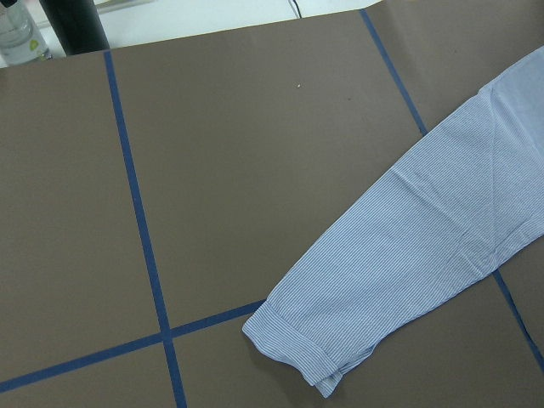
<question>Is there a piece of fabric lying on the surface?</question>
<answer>Yes, there is.</answer>
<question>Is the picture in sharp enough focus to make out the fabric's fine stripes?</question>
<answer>Yes, it's fairly sharp.</answer>
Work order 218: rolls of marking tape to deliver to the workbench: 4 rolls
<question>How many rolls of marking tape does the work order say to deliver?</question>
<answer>The work order says to deliver 4 rolls of marking tape.</answer>
<question>Distance, the spot at (451, 179) to the spot located at (298, 357)? Roughly is fine. Use a full sentence.</question>
<answer>The real-world distance between the spot at (451, 179) and the spot located at (298, 357) is approximately 314 mm.</answer>
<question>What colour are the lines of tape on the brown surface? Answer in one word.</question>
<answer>Blue</answer>
<question>Which of these two is further from the camera: the spot at (410, 83), the spot located at (298, 357)? Use a full sentence.</question>
<answer>Between the spot located at (298, 357) and the spot at (410, 83), the one that lies farther from the camera is the spot at (410, 83).</answer>
